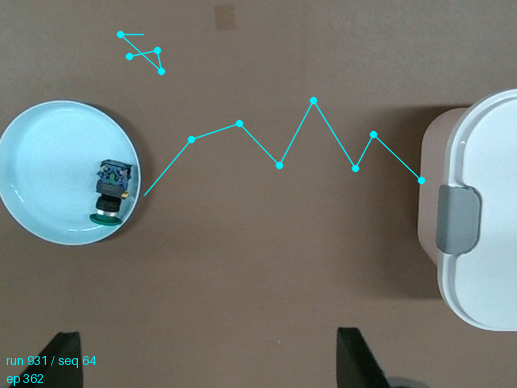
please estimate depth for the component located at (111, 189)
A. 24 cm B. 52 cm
B
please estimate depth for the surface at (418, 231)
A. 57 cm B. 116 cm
A
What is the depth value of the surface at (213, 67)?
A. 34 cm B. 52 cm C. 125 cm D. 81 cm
B
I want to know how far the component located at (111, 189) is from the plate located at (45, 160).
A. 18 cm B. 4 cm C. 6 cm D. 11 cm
D
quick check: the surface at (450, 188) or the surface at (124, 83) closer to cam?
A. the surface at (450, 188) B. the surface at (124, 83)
A
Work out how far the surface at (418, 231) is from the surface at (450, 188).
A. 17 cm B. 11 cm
A
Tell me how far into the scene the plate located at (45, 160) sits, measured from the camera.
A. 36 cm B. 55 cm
B
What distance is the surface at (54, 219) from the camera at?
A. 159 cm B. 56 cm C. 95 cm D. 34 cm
B
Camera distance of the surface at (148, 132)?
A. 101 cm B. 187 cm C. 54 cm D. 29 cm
C
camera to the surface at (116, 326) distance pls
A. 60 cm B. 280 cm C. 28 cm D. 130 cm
A
